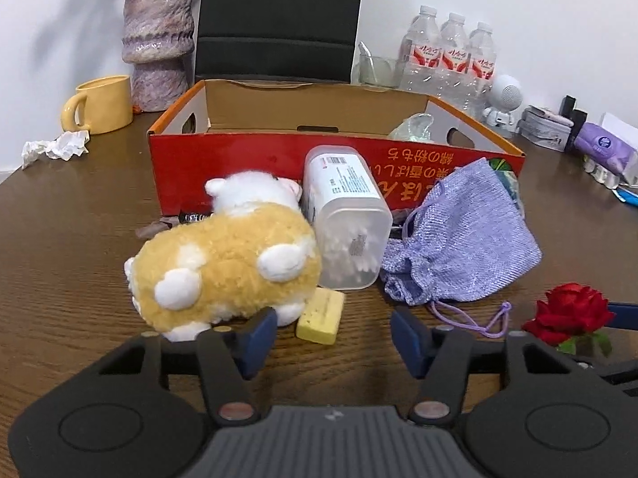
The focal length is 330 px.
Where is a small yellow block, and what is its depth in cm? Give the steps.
Location: (321, 316)
Opposite edges: (303, 311), (340, 320)
Size in pixels = sqrt((340 - 303)^2 + (320 - 311)^2) = 38 px
Actual size: about 2.0 cm
Depth = focal length * actual size / size in pixels = 330 * 2.0 / 38 = 17.4 cm
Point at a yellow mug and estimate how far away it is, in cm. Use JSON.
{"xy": [100, 104], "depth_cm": 37.9}
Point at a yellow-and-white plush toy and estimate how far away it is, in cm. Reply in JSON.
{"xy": [220, 263], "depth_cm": 15.0}
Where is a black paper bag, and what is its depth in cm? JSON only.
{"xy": [283, 8], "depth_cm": 43.0}
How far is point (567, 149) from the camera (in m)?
0.649
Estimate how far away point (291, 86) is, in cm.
41.8
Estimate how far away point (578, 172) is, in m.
0.539
